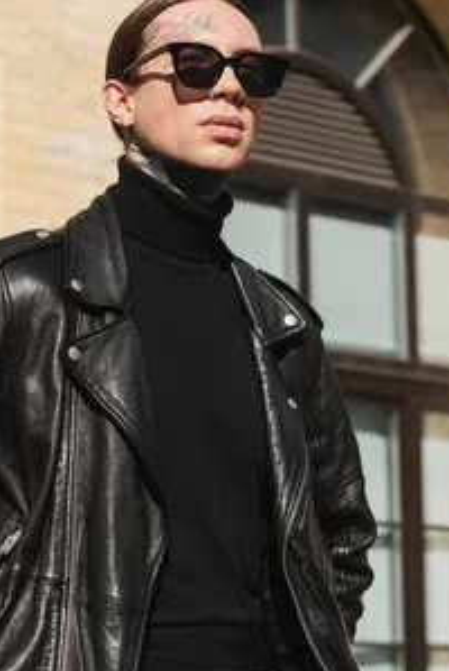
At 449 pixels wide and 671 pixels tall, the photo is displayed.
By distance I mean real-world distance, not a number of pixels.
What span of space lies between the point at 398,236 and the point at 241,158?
27.7ft

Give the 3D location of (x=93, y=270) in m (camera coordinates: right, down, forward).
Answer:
(-0.18, -0.09, 3.48)

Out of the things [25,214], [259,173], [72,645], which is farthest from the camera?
[259,173]

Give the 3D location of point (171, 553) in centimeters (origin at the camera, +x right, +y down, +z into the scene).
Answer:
(-7, 28, 336)

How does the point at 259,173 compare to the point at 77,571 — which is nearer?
the point at 77,571

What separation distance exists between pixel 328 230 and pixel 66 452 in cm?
830

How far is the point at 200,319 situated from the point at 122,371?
214mm

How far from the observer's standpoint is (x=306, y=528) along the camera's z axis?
3548mm

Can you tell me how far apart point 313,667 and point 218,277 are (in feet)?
1.85

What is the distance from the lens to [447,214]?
1216cm

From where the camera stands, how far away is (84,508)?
10.9 ft

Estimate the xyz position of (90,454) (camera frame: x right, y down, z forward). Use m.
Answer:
(-0.17, 0.16, 3.37)

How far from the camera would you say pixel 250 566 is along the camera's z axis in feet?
11.3

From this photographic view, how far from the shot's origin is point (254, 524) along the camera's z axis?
348 cm

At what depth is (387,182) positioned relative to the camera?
11950 mm

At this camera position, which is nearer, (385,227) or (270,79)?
(270,79)

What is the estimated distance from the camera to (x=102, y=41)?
32.4ft

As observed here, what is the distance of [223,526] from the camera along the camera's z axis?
3.42m

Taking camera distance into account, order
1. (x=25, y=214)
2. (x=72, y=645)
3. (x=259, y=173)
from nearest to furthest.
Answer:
(x=72, y=645)
(x=25, y=214)
(x=259, y=173)

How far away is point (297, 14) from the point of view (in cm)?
1158

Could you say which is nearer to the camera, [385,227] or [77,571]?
[77,571]

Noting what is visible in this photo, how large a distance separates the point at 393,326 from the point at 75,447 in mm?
8572

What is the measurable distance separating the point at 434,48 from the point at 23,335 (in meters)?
8.98
